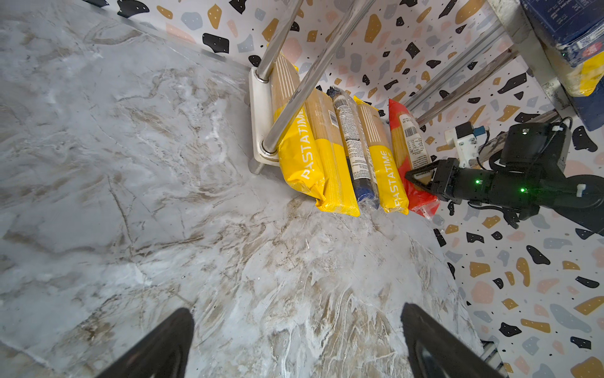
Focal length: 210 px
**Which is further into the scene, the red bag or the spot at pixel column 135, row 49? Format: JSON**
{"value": "red bag"}

